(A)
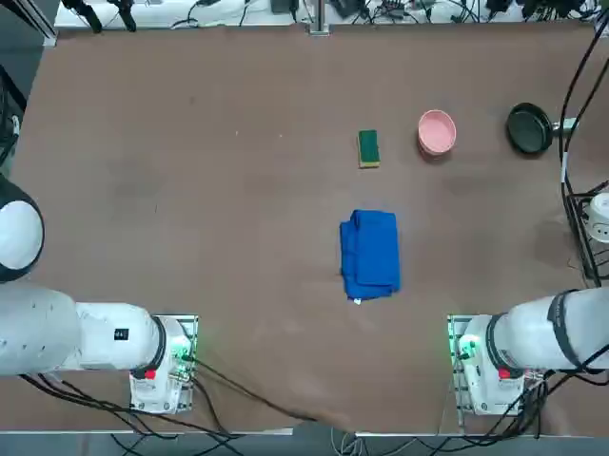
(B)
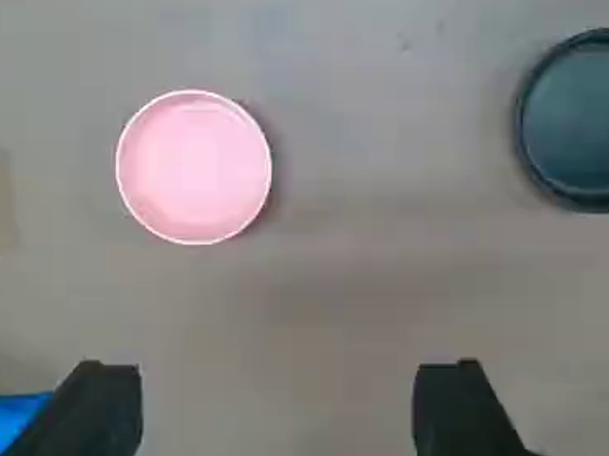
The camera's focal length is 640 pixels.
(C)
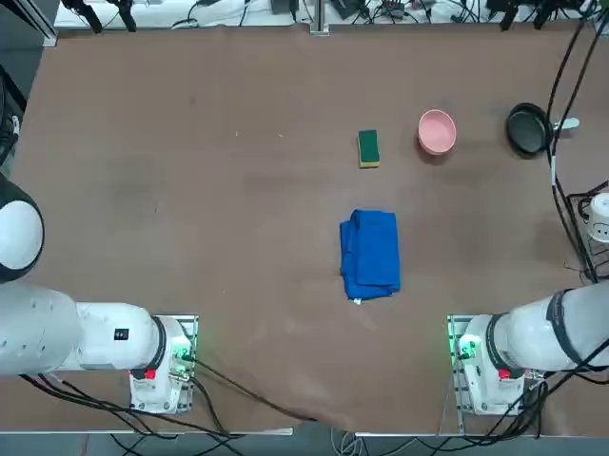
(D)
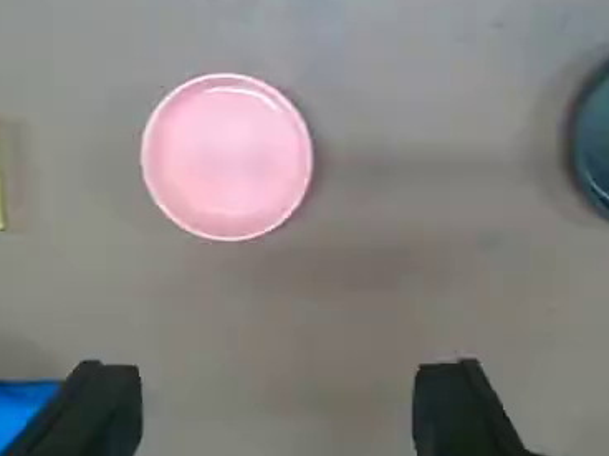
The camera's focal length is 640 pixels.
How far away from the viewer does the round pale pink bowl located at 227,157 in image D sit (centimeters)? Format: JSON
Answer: {"result_cm": 54.4}
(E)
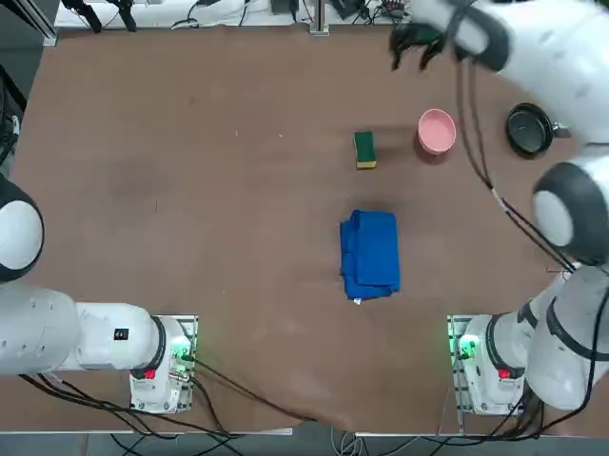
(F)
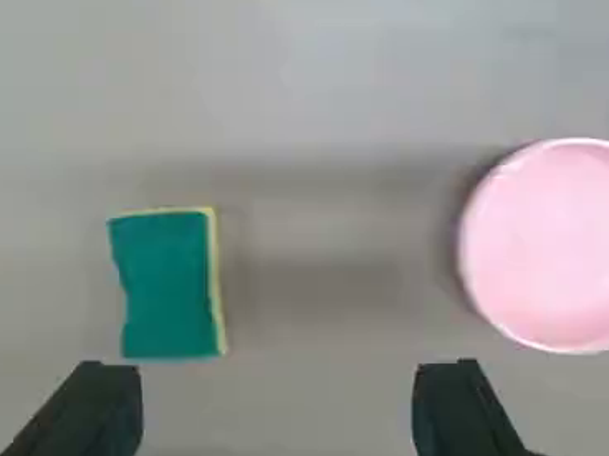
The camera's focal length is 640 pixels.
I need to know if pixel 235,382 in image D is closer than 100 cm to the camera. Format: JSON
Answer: {"result": true}
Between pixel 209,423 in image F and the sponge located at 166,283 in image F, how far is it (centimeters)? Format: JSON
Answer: {"result_cm": 12.1}
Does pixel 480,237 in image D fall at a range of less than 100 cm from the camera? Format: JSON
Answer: {"result": true}
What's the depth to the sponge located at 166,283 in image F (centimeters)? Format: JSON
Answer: {"result_cm": 44.3}
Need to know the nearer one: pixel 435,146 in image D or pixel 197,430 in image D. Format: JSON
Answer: {"result": "pixel 435,146 in image D"}
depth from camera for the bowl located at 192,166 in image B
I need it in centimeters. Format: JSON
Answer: {"result_cm": 58.6}
